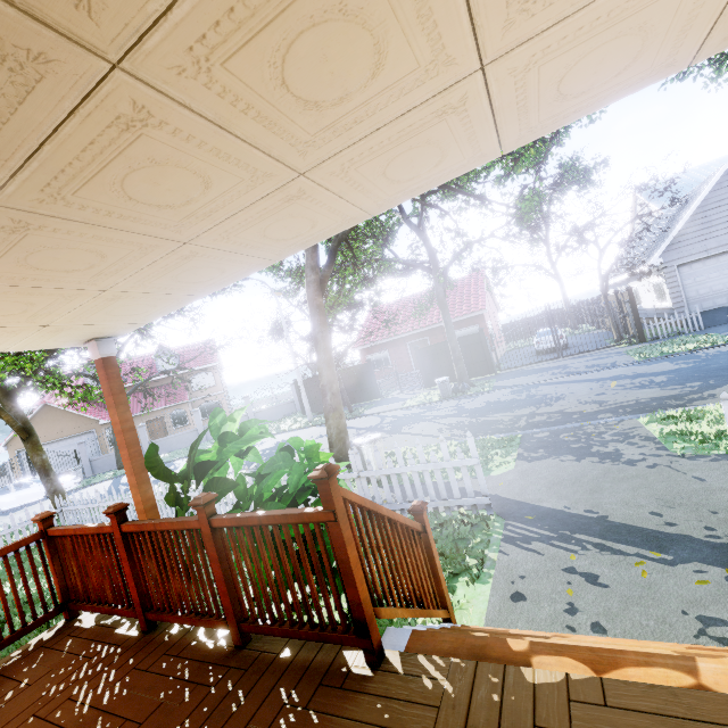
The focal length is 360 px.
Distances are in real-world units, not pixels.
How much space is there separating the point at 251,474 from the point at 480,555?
2781 millimetres

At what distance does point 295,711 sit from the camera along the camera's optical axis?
1.94 metres

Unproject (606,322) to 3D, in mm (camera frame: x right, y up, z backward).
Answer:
(16440, 2811, -24641)

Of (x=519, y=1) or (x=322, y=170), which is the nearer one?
(x=519, y=1)

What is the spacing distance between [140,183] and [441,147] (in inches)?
64.5

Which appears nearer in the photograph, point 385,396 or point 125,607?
point 125,607

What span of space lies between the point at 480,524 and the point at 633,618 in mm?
2202

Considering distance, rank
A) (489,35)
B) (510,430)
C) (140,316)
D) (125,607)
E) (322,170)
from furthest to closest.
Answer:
(510,430)
(140,316)
(125,607)
(322,170)
(489,35)

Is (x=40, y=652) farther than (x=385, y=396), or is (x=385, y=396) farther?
(x=385, y=396)

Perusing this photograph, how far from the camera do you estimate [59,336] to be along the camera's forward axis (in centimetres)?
380

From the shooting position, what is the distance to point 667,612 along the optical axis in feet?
9.21

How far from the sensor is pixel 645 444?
243 inches

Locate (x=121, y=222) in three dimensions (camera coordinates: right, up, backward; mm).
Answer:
(-1343, 783, -2014)

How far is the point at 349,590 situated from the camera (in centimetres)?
210

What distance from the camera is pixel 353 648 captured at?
2.26 metres

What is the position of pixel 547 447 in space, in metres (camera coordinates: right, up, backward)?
(3.67, -1.67, -7.27)

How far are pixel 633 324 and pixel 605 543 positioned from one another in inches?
661

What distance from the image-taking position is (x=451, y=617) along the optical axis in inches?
122

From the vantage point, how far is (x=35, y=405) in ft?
105

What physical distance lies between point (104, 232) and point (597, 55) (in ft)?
8.86

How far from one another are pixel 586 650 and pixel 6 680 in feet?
14.0

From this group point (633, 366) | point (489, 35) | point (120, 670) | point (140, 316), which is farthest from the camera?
point (633, 366)

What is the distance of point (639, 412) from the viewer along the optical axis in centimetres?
815
